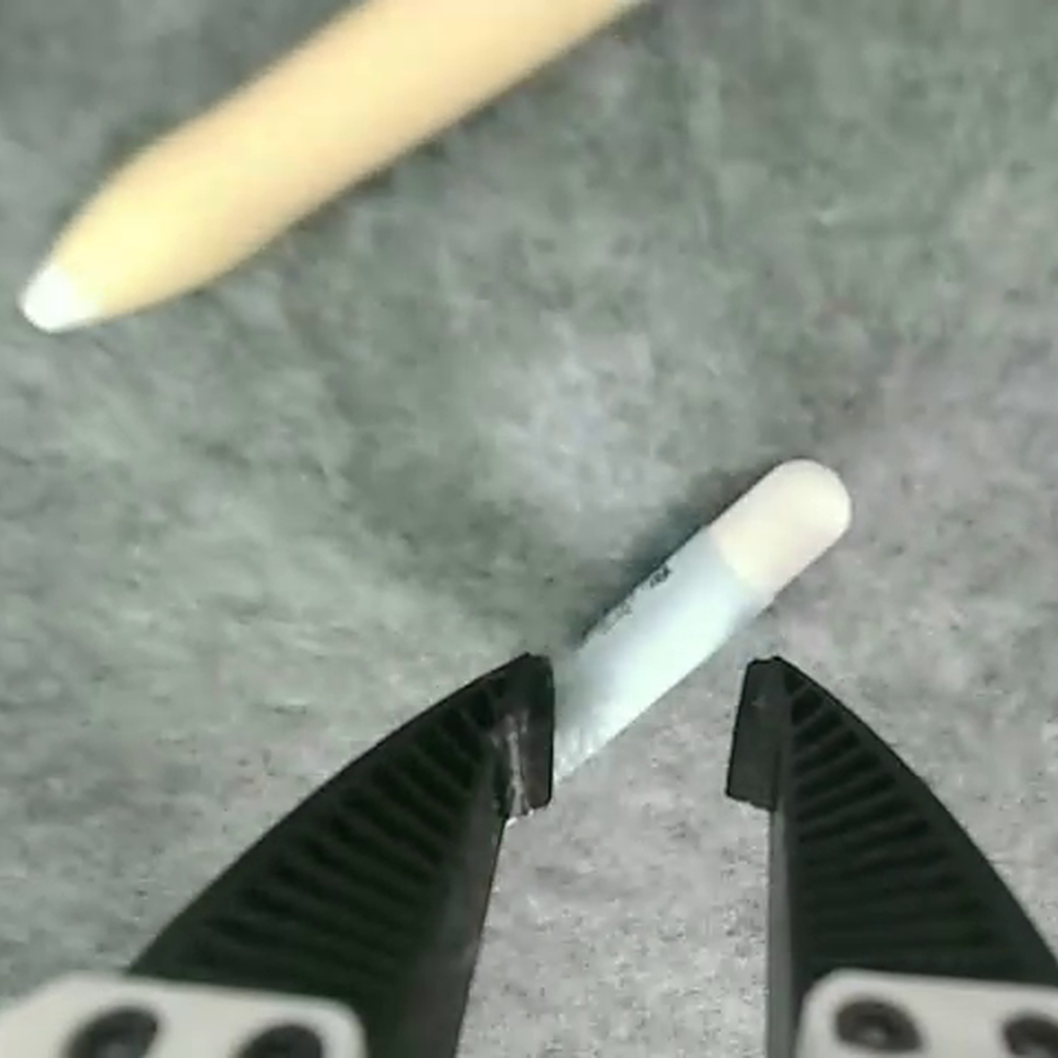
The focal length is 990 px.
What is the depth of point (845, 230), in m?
0.103
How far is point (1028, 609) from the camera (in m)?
0.140
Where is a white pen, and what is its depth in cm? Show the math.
Position in the image: (682, 607)
Opposite edges: (555, 726), (838, 476)
Size in the image = sqrt((838 - 555)**2 + (726 - 476)**2) = 378 px
Actual size ~ 4.6 cm
Depth = focal length * actual size / size in the image = 990 * 4.6 / 378 = 12.0 cm
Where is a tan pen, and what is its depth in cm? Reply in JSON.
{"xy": [307, 122], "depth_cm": 8.1}
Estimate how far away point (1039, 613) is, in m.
0.141
